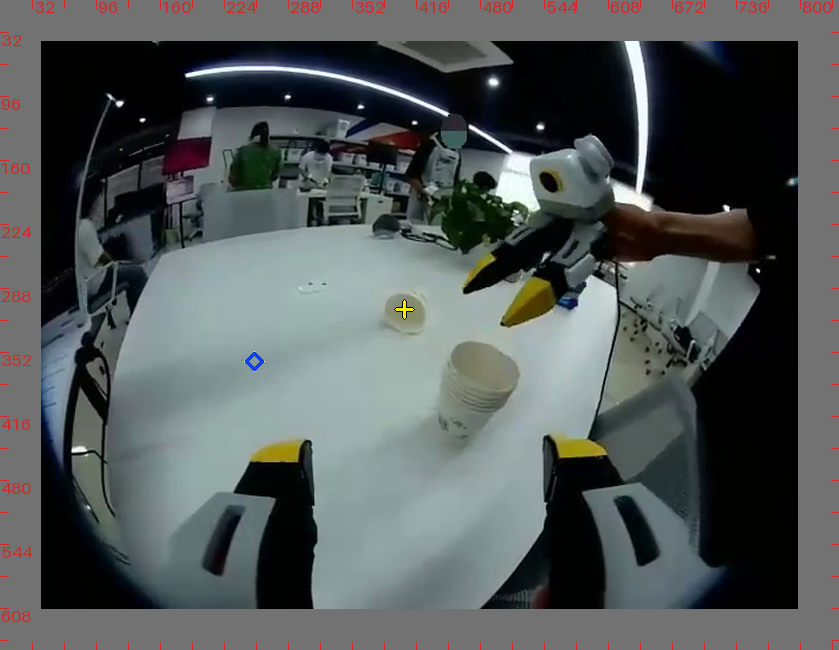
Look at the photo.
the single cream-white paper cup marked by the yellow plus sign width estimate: 74 millimeters
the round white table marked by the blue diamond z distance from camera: 301 millimeters
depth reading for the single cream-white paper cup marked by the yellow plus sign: 431 millimeters
